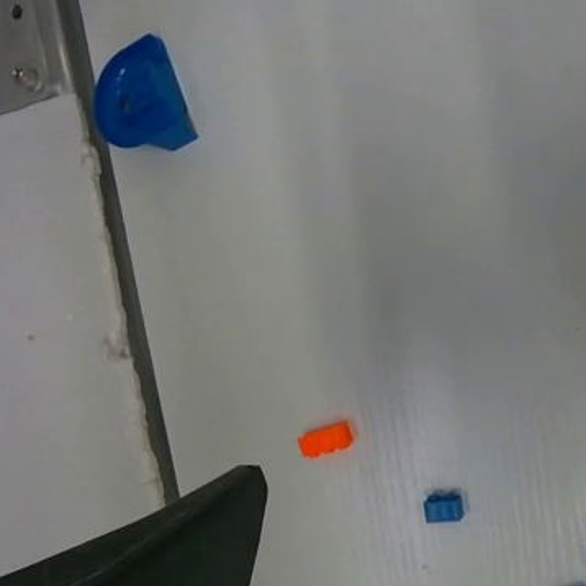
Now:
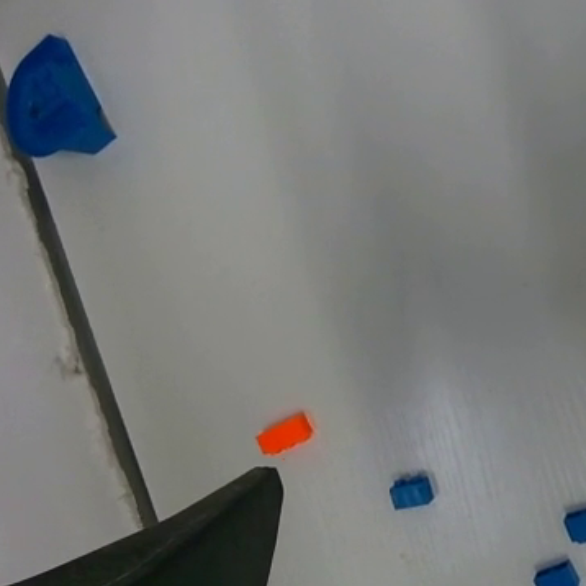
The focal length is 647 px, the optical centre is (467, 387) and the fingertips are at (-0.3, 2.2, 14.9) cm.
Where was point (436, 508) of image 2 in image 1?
[465, 525]
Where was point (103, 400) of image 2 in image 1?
[145, 385]
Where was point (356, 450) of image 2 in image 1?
[393, 462]
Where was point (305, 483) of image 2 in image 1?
[342, 490]
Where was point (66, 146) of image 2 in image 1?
[150, 141]
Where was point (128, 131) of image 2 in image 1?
[208, 132]
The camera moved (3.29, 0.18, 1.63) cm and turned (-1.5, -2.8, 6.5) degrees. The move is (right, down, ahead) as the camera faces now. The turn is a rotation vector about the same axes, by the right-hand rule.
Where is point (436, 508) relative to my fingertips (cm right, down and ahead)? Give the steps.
Same point in image 1: (465, 525)
Lens distortion: small
Without the rotation = (465, 525) rotated by (1.5, 2.8, -6.5) degrees = (511, 505)
Shift in x = 511 − 436 = 75 px
Pixels from centre = 511 − 467 = 44 px
Depth = (focal length × move right − pixels from centre × move ahead) / shift = (647 × 3.29 − 44 × 1.63) / 75 = (2128.63 − 71.72) / 75 = 2056.91 / 75 = 27.4 cm
Right of the camera = (x − centre x) × depth / focal length = (436 − 467) × 27.4 / 647 = -1.3 cm
Down from the camera = (y − centre y) × depth / focal length = (508 − 387) × 27.4 / 647 = 5.1 cm
Offset = (right, down, depth) − fingertips = (-1.3, 5.1, 27.4) − (-0.3, 2.2, 14.9) = (-1.0, 2.9, 12.5) cm
Between the fingers? no
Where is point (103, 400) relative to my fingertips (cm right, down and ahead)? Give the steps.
Same point in image 1: (145, 385)
Lens distortion: small
Without the rotation = (145, 385) rotated by (1.5, 2.8, -6.5) degrees = (184, 402)
Shift in x = 184 − 103 = 81 px
Pixels from centre = 184 − 467 = -283 px
Depth = (focal length × move right − pixels from centre × move ahead) / shift = (647 × 3.29 − (-283) × 1.63) / 81 = (2128.63 − (-461.29)) / 81 = 2589.92 / 81 = 32.0 cm
Right of the camera ≈ -18.2 cm
Down from the camera ≈ 0.6 cm
Offset = (right, down, depth) − fingertips = (-18.2, 0.6, 32.0) − (-0.3, 2.2, 14.9) = (-17.9, -1.6, 17.1) cm
Between the fingers? no
